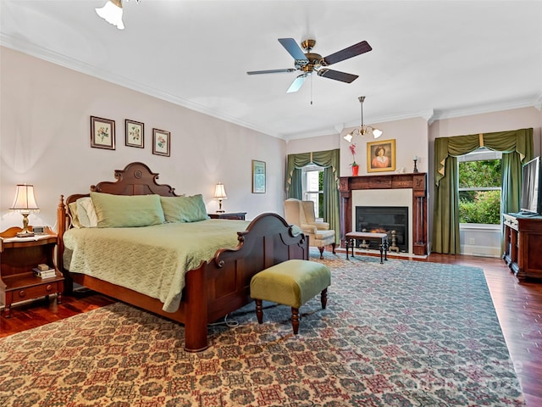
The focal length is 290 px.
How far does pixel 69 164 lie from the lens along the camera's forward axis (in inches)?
137

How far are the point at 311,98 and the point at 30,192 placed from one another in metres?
3.90

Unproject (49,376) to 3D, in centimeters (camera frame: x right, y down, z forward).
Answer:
(-139, 108, 183)

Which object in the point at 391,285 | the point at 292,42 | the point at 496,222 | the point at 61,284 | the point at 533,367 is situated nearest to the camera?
the point at 533,367

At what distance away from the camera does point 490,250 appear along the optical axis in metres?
5.40

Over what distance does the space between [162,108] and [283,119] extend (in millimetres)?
2452

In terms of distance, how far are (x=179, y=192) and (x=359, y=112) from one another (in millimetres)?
3611

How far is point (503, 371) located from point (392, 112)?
471 centimetres

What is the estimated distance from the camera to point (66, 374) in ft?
6.06

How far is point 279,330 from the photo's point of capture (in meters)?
2.44

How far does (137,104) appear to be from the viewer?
423 cm

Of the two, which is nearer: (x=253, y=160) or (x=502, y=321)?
(x=502, y=321)

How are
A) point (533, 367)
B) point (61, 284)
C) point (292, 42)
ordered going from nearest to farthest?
point (533, 367), point (292, 42), point (61, 284)

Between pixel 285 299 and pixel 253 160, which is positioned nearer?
pixel 285 299

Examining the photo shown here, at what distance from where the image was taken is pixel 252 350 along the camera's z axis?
2119 millimetres

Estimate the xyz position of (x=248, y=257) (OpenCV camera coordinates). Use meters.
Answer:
(-0.20, 0.49, 2.66)

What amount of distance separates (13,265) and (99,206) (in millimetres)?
1037

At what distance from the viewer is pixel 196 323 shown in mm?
2084

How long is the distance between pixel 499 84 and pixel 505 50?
120 centimetres

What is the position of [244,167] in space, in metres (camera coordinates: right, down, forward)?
(-0.56, -0.76, 6.16)

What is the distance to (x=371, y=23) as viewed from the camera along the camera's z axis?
2.71 metres

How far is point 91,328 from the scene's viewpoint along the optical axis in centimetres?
251

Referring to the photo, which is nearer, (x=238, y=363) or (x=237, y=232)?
(x=238, y=363)
